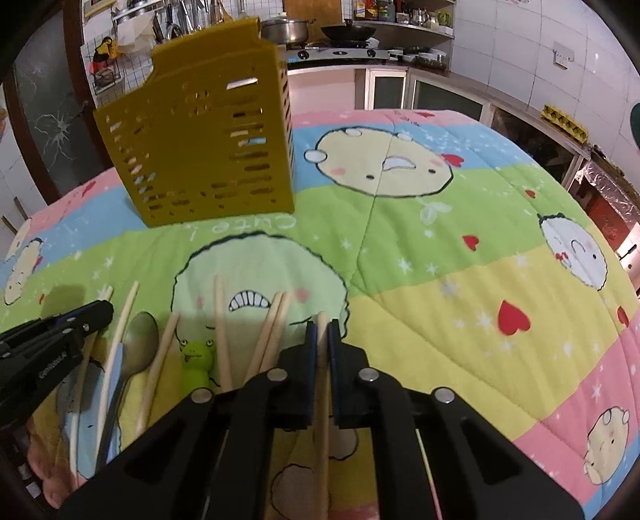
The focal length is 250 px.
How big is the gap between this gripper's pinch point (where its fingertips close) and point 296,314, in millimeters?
18

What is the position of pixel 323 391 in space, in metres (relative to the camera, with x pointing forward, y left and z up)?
(0.103, -0.001, -0.059)

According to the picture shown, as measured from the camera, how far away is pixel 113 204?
222 millimetres

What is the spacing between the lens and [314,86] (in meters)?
0.96

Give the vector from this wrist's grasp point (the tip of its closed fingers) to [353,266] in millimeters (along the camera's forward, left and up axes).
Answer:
(27, -19, 34)

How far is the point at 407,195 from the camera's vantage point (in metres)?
0.19

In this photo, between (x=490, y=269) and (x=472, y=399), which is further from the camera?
(x=490, y=269)

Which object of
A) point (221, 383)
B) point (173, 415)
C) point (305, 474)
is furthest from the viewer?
point (221, 383)

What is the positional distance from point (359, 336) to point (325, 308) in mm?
26

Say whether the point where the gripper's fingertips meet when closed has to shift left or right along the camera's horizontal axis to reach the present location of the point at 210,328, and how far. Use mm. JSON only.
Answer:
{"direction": "left", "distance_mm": 65}

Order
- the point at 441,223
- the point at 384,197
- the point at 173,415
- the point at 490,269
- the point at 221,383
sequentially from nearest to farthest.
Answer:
1. the point at 173,415
2. the point at 221,383
3. the point at 490,269
4. the point at 441,223
5. the point at 384,197

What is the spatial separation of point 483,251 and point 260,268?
15.7cm

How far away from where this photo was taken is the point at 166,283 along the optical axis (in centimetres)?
15.1

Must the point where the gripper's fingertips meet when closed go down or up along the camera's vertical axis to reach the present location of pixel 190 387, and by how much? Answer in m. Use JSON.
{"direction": "down", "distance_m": 0.028}

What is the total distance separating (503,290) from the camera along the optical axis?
131 mm

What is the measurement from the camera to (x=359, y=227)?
177 millimetres

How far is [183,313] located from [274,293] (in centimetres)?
6.1

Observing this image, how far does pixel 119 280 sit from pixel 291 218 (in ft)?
0.52

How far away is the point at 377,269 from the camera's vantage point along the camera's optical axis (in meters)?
0.15

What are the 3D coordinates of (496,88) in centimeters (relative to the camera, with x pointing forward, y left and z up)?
(102.6, -119.6, 118.8)

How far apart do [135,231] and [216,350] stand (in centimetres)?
16.2

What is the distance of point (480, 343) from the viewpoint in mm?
114

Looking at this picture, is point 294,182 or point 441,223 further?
point 294,182

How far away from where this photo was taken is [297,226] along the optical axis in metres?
0.18

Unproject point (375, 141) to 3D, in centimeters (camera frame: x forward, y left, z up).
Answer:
(25.3, -6.3, 13.9)

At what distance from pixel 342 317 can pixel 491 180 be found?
218 millimetres

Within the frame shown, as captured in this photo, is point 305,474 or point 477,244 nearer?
point 305,474
